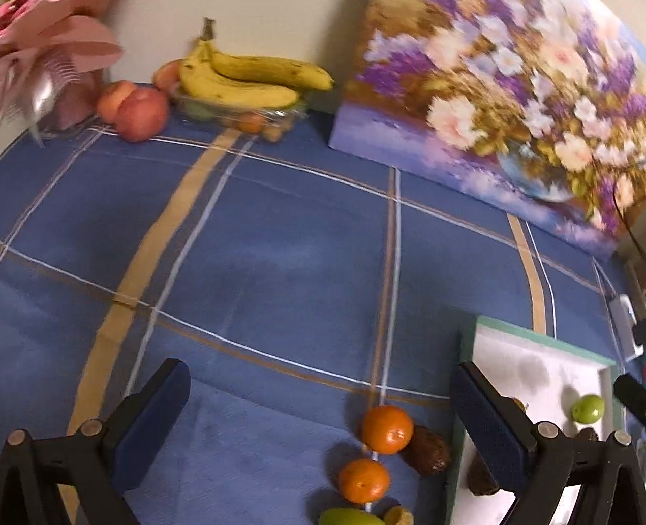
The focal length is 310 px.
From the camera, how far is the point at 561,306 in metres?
0.33

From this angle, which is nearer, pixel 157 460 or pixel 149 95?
pixel 157 460

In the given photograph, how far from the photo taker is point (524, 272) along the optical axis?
0.35 m

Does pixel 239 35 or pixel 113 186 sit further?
pixel 239 35

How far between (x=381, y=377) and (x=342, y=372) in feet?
0.11

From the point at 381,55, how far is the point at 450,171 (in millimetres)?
182

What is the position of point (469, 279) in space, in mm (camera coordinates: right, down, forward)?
(163, 19, 319)

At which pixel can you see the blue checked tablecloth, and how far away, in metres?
(260, 268), 0.274 metres

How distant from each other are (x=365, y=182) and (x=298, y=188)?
0.09 metres

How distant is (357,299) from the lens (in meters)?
0.28

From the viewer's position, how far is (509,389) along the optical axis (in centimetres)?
25.5

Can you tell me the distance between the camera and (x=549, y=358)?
0.933 ft

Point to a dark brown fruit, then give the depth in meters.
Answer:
(428, 449), 0.191 meters

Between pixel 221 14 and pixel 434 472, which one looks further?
pixel 221 14

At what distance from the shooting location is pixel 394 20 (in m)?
0.28

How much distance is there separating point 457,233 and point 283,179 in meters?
0.22

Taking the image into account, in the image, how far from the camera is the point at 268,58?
33.8 cm

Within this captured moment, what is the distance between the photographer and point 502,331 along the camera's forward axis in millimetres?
271

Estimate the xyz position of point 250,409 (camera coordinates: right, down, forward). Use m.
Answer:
(-0.052, 0.107, 0.206)
